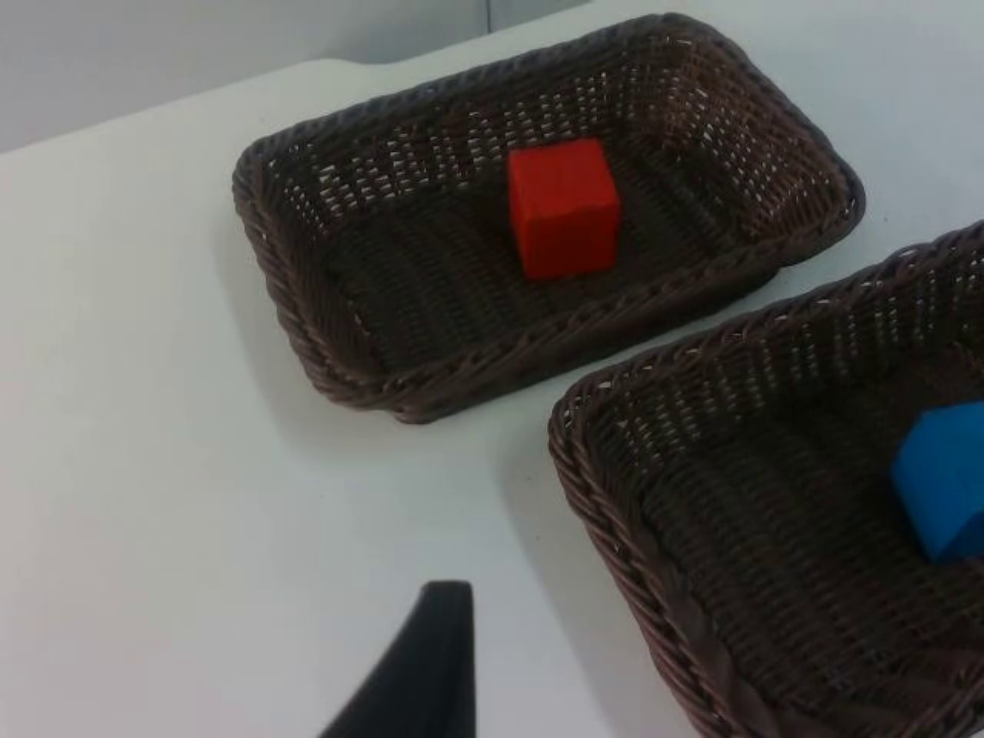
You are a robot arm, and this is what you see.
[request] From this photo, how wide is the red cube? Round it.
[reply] 6cm or so.
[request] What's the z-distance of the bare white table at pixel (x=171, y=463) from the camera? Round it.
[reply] 48cm from the camera.
